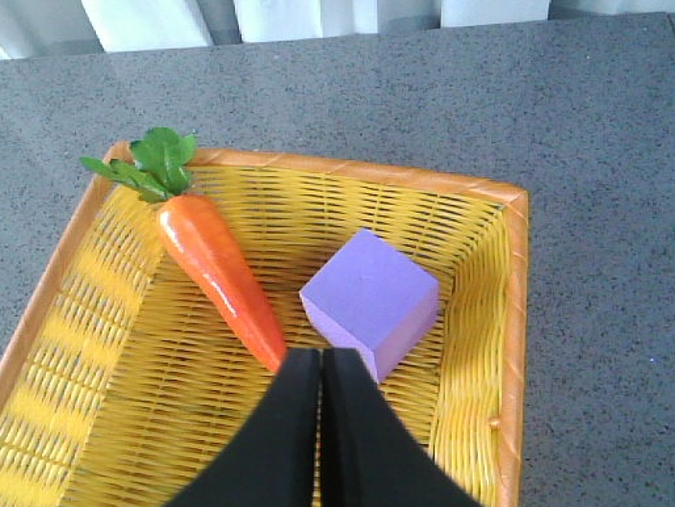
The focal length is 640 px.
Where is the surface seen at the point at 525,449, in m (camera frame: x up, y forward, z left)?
(-0.120, 0.405, -0.115)

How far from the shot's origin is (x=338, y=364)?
0.104 m

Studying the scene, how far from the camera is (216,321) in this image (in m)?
0.447

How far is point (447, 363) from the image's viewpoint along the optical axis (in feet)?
1.372

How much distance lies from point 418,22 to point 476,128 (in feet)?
0.443

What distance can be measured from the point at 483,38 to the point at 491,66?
33 mm

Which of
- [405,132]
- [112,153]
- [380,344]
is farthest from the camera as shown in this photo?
[405,132]

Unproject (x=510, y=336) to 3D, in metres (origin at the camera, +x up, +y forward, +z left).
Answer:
(-0.047, 0.372, -0.098)

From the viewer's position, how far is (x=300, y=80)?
566 mm

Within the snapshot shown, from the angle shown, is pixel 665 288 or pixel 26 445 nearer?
pixel 26 445

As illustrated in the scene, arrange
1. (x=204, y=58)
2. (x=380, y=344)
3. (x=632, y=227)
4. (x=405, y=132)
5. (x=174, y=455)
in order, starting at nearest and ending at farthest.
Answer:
(x=380, y=344)
(x=174, y=455)
(x=632, y=227)
(x=405, y=132)
(x=204, y=58)

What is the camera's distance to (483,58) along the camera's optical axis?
564mm

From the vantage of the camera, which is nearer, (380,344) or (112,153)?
(380,344)

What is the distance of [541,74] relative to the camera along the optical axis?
0.551 meters

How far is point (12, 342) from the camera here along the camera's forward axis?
37.5 centimetres

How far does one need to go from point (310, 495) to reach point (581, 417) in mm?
377

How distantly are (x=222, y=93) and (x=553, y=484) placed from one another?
1.311ft

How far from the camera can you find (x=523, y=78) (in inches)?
21.67

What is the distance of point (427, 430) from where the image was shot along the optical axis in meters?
0.406

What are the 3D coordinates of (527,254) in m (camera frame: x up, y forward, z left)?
(0.000, 0.400, -0.116)

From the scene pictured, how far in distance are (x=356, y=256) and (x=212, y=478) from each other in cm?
32.6

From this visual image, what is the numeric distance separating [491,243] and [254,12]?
0.303 metres

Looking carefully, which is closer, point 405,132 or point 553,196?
point 553,196
